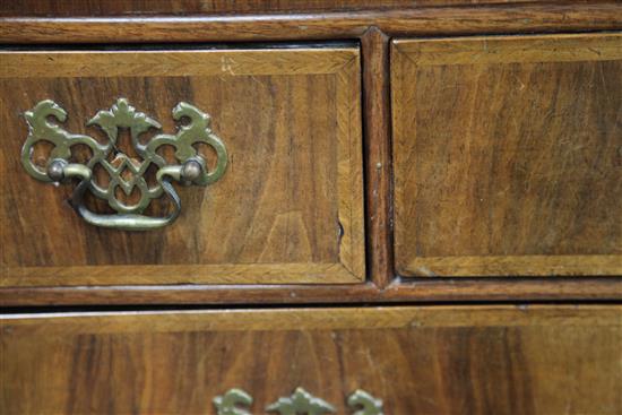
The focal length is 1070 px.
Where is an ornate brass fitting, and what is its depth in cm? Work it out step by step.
Position in the image: (123, 162)
Edges: (22, 153), (225, 169)
Span in the image = √((225 − 22)² + (169 − 153)²) = 204 px
Physical span ≈ 10.8 cm
Depth = focal length × physical span ÷ span in the image = 1070 × 10.8 ÷ 204 = 56.6 cm
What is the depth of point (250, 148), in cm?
56.8
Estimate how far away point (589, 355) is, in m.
0.588
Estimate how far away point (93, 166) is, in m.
0.568
